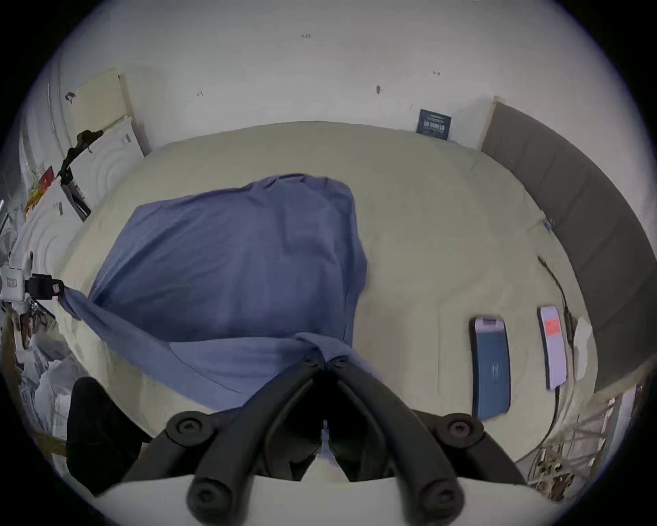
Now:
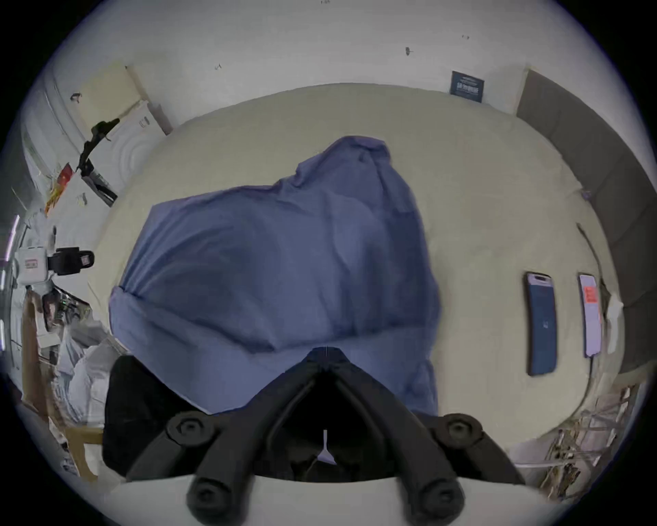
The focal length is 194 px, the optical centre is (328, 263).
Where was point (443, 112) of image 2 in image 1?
[407, 149]
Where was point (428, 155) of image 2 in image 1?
[381, 197]
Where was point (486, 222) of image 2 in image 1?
[434, 265]
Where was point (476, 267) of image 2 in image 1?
[418, 314]
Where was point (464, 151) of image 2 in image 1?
[421, 191]
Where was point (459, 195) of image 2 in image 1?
[407, 238]
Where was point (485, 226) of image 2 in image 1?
[433, 269]
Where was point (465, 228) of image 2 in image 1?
[409, 273]
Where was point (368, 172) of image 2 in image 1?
[312, 218]
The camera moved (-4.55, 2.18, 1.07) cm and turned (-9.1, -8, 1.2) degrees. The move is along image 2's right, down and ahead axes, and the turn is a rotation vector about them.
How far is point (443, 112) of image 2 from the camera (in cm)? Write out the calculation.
In image 1: (407, 149)
Lens distortion: too large to triangulate
Depth: about 41.4 cm
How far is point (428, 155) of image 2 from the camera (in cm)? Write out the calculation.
In image 1: (381, 197)
Lens distortion: too large to triangulate
Depth: about 31.1 cm
